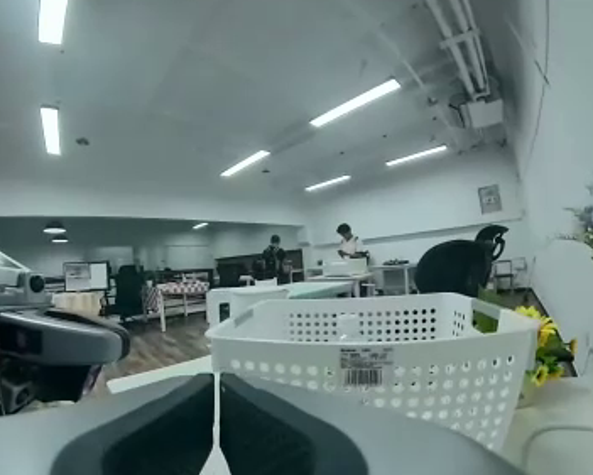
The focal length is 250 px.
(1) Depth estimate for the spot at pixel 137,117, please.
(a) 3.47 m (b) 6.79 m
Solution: a
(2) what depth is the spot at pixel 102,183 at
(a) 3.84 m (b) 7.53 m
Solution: a
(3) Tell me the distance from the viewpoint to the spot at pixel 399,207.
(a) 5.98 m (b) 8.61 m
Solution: a
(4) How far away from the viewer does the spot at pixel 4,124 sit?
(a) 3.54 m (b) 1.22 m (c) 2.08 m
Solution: c
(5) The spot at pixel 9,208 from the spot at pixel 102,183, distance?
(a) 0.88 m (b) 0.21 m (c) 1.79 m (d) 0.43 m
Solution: c
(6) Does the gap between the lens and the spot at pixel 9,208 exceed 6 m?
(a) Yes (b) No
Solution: b
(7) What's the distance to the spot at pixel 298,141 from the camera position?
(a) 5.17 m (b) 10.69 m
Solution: a
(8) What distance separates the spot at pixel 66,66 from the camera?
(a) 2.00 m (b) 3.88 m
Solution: a
